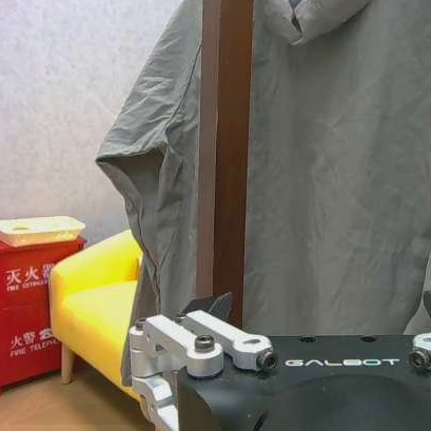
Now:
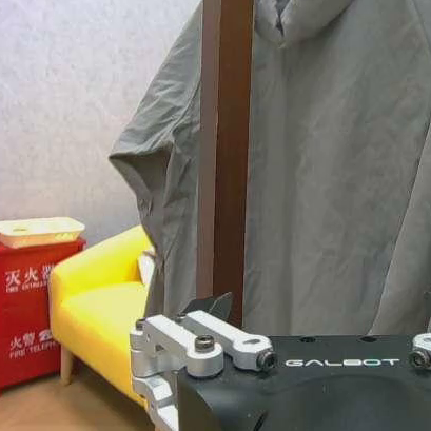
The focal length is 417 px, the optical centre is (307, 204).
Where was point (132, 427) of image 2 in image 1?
[134, 426]
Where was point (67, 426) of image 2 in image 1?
[69, 425]
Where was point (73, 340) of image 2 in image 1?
[74, 339]
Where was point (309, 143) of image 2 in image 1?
[331, 140]
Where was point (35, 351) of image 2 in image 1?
[35, 349]
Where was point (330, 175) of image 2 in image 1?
[353, 171]
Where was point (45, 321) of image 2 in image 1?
[46, 320]
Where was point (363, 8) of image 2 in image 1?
[386, 8]
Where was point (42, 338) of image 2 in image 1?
[43, 337]
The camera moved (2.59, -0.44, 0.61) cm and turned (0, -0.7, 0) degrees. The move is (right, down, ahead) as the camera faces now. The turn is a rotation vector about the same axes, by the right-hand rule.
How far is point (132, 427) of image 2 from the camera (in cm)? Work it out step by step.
In image 1: (134, 426)
Lens distortion: small
With the camera's turn undone = (134, 426) rotated by (0, 0.7, 0) degrees = (140, 425)
Parallax in x = 140 − 132 = 8 px, too small to triangulate
Estimated depth ≈ 132.0 cm
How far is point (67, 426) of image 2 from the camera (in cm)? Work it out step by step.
In image 1: (69, 425)
Lens distortion: small
With the camera's turn undone = (69, 425) rotated by (0, 0.7, 0) degrees = (76, 423)
Parallax in x = 76 − 67 = 9 px, too small to triangulate
Estimated depth ≈ 130.8 cm
